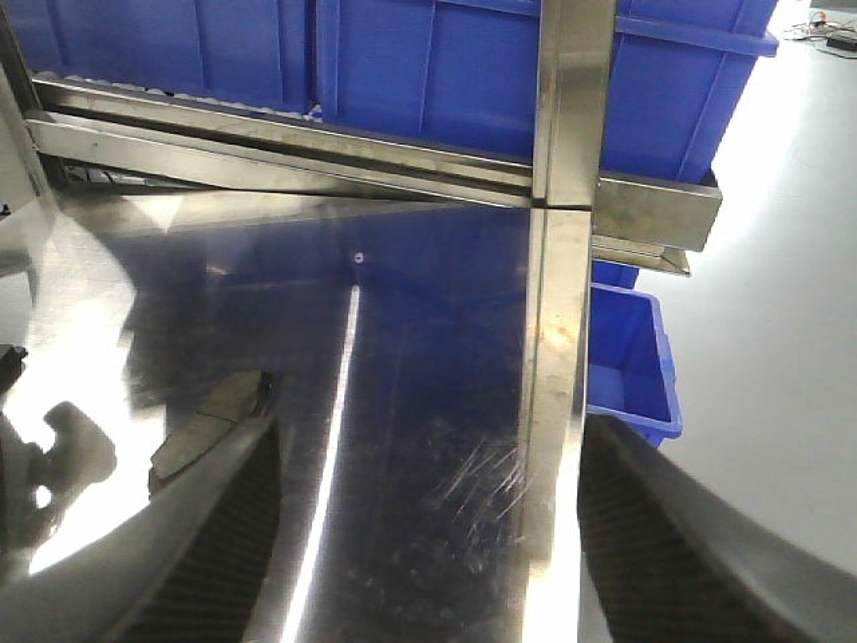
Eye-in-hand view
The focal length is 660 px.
forward reach from the fingertips to the steel seam strip at <553, 374>:
32 cm
the steel seam strip at <553, 374> side relative to gripper (left/right):
right
